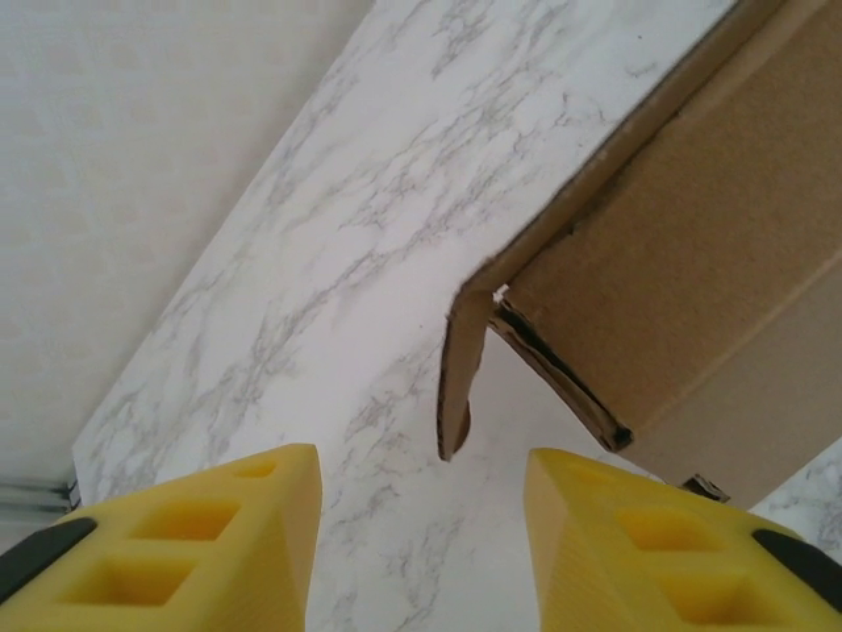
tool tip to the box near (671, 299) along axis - 2.8 centimetres.
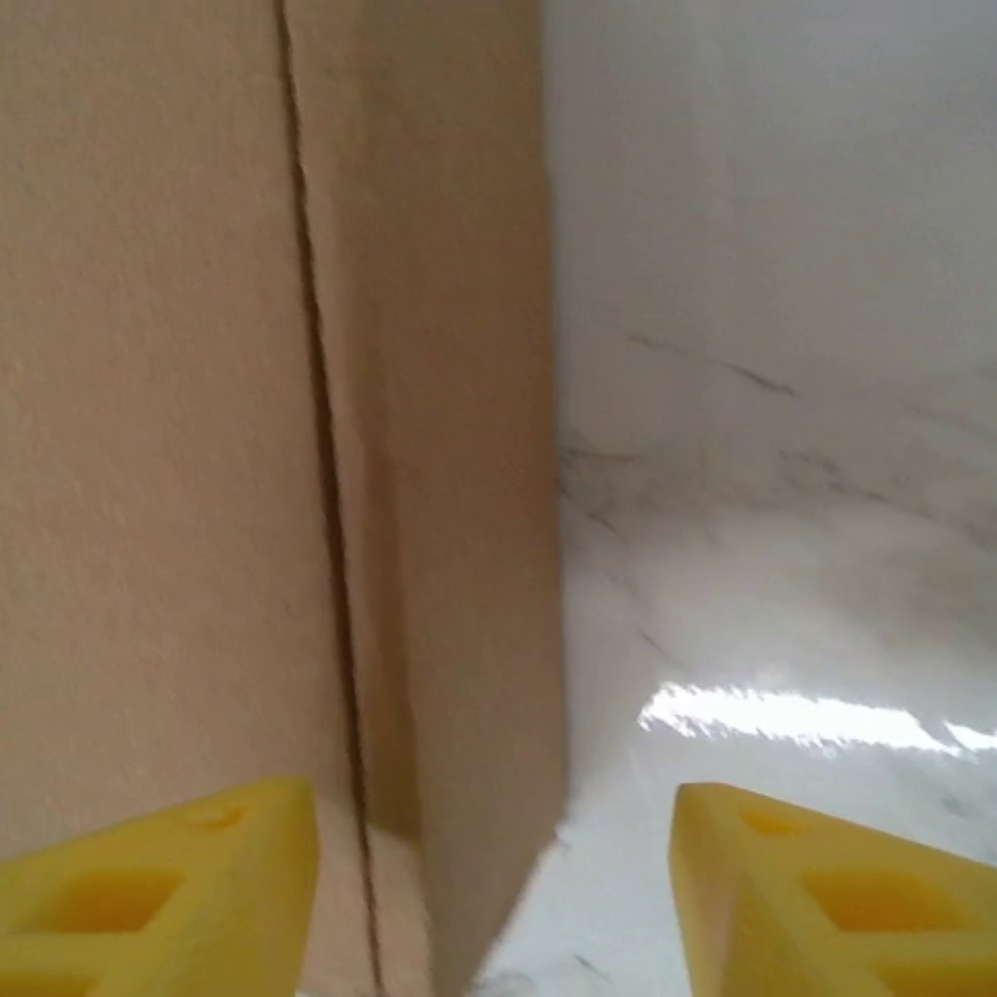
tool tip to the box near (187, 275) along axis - 2.7 centimetres.
